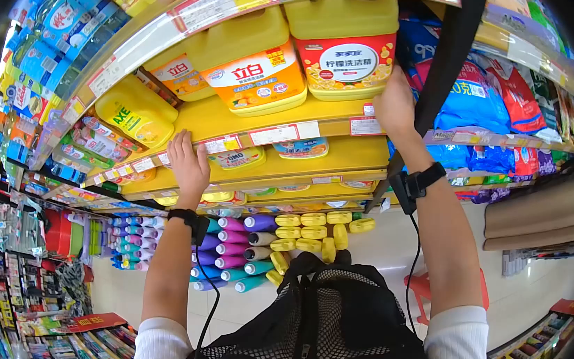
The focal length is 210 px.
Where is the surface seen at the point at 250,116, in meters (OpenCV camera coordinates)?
(-0.064, -0.113, 0.366)

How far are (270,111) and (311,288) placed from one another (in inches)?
13.36

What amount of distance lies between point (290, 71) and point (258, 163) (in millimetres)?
377

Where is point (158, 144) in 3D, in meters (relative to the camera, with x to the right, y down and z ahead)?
(-0.311, -0.091, 0.448)

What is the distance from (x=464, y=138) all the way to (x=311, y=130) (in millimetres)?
348

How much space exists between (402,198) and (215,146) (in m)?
0.362

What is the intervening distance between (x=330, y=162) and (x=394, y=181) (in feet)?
0.932

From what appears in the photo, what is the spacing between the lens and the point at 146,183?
0.788 m

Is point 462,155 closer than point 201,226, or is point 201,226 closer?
point 201,226

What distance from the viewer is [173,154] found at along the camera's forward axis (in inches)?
16.43

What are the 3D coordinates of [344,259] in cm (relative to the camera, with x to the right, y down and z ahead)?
(35.8, 48.9, 121.6)

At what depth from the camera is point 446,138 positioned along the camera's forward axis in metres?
0.356

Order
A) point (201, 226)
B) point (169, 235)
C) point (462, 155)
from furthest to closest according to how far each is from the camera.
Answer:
point (462, 155) > point (201, 226) > point (169, 235)

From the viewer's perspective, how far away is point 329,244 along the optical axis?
1124mm

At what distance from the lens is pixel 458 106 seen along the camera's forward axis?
0.887 feet

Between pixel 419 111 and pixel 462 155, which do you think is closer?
pixel 419 111

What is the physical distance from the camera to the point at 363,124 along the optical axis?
0.348 m

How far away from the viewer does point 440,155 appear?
507 mm

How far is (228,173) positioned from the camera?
672 millimetres

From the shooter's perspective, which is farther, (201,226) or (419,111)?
(201,226)

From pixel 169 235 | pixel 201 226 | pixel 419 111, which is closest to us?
pixel 419 111

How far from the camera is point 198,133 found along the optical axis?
42.4 centimetres

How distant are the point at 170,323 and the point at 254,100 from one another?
1.204ft
